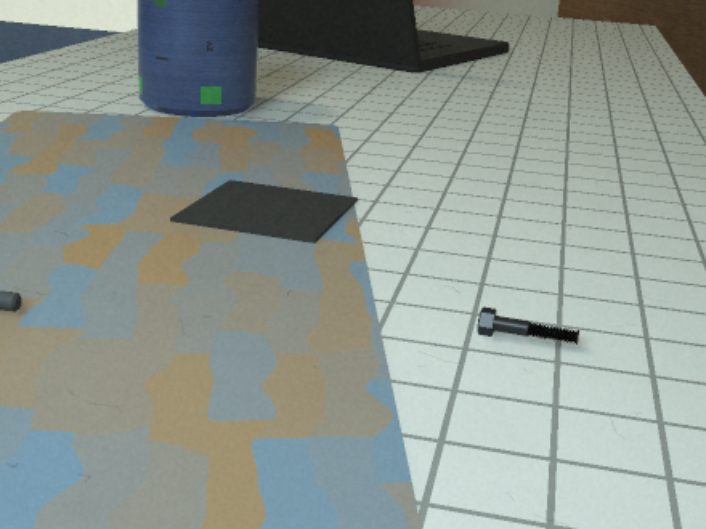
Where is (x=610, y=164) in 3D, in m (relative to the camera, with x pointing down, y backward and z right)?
(-0.066, -0.631, 0.170)

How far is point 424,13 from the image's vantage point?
1.439 m

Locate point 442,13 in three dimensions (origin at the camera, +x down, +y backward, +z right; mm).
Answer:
(-383, -1454, 136)

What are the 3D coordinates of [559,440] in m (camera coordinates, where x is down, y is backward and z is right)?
(0.054, -0.298, 0.064)

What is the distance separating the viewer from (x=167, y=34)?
665 mm

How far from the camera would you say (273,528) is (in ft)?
0.815

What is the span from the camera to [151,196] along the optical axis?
50.5 cm

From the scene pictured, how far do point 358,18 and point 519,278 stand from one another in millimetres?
553

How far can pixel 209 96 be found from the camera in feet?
2.233

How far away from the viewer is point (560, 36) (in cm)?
127.7

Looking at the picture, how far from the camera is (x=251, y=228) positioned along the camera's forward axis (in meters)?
0.460

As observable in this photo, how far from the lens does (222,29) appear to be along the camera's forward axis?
2.190ft

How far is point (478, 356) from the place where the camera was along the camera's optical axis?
35.0 centimetres
